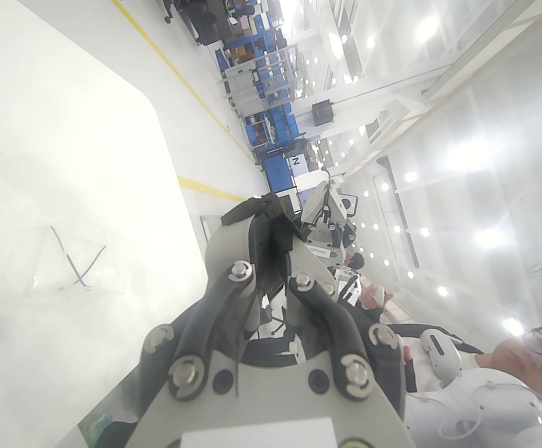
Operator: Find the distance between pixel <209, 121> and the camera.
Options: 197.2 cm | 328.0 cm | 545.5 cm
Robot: 328.0 cm
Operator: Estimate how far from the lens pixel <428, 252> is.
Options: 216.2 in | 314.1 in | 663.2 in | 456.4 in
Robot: 216.2 in
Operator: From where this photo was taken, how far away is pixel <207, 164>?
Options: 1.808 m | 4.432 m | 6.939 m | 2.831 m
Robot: 2.831 m
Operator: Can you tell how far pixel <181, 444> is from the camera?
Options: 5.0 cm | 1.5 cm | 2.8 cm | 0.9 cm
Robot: 5.0 cm
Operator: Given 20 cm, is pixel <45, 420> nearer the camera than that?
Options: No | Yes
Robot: No
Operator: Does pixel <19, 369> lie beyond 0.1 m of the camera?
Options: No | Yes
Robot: Yes
